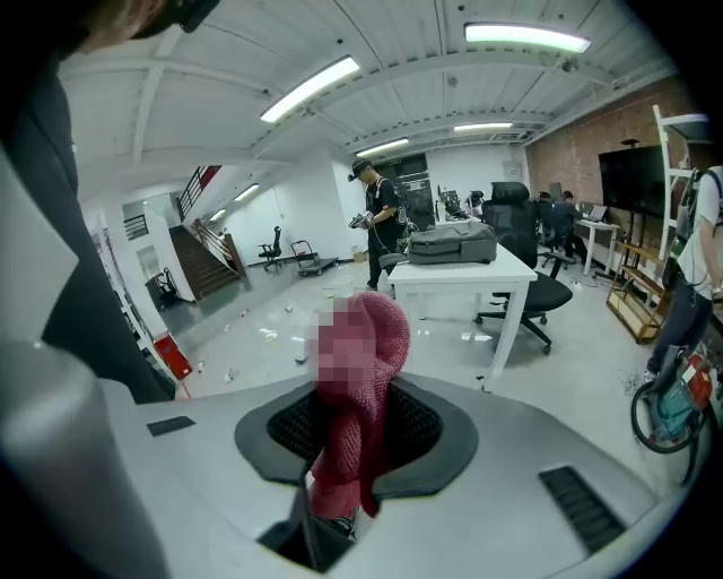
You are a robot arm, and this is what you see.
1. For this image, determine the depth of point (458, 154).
Around 3.95 metres
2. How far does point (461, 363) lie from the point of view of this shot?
Around 1.02 metres
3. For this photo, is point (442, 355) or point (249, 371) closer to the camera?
Point (442, 355)
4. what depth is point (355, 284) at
Around 2.84 metres
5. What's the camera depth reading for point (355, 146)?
Around 3.57 metres
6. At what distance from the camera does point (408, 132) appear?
Around 3.00 metres
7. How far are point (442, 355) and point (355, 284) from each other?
Around 1.91 metres
